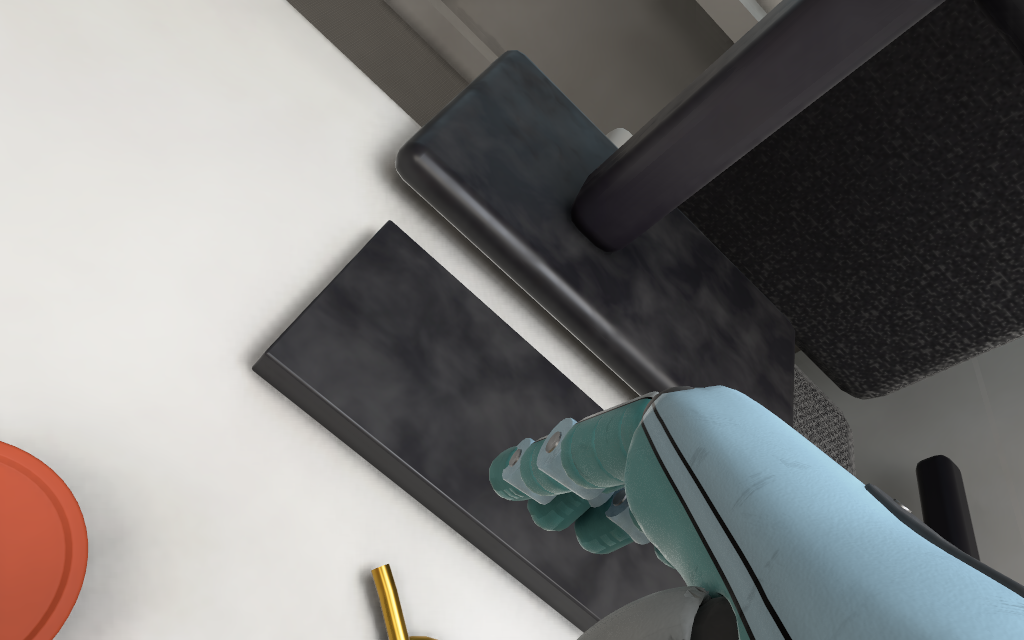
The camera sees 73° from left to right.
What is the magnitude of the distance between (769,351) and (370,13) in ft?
5.606

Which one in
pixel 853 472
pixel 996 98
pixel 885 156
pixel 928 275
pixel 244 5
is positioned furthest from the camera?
pixel 853 472

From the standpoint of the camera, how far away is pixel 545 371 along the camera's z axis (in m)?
0.503

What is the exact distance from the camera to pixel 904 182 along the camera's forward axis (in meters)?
1.035

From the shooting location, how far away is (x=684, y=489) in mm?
111

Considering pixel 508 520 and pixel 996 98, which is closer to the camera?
pixel 508 520

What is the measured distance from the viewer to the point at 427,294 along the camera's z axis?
0.467 meters

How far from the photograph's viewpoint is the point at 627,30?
1.992 metres

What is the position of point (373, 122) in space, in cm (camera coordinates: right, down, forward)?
(-11.1, -15.9, 55.6)

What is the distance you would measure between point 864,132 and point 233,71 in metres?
0.889

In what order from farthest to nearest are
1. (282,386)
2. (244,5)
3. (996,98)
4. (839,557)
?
(996,98) > (244,5) > (282,386) > (839,557)

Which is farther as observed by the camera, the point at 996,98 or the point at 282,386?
the point at 996,98

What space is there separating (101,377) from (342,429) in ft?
0.398

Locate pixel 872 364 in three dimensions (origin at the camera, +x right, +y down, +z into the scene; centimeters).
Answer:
(64.4, 7.9, 123.5)

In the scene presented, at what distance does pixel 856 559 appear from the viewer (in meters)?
0.082

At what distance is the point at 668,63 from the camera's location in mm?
2010

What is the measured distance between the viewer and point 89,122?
0.397 meters

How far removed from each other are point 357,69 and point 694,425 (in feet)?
1.763

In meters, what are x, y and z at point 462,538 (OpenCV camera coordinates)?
(-0.030, 0.131, 0.416)

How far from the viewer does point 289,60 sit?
0.530 m

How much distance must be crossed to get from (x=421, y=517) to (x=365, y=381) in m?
0.086

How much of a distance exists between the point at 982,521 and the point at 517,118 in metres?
1.098

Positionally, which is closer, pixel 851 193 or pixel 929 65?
pixel 929 65
